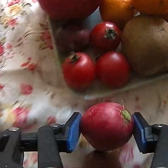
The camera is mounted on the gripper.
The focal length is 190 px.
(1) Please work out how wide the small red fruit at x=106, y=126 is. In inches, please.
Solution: Roughly 1.4 in.
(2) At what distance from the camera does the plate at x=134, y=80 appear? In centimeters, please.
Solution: Roughly 19.1 cm.
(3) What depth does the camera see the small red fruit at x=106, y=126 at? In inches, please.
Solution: Roughly 4.7 in.
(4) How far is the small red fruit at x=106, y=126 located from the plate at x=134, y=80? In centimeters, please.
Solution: Roughly 8.2 cm.
